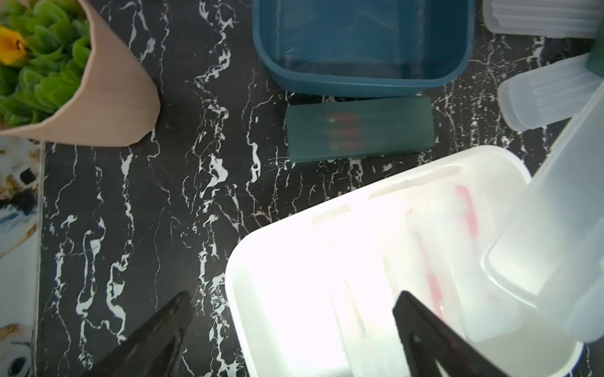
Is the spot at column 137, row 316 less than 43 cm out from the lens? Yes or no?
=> Yes.
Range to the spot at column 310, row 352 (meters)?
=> I'd say 0.277 m.
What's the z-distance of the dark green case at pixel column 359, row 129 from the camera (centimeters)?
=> About 27.6 cm from the camera.
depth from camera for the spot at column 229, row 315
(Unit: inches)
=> 11.2 in, roughly.
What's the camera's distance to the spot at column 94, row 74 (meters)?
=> I'd estimate 0.177 m.
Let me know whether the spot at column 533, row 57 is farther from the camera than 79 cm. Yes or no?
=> No.
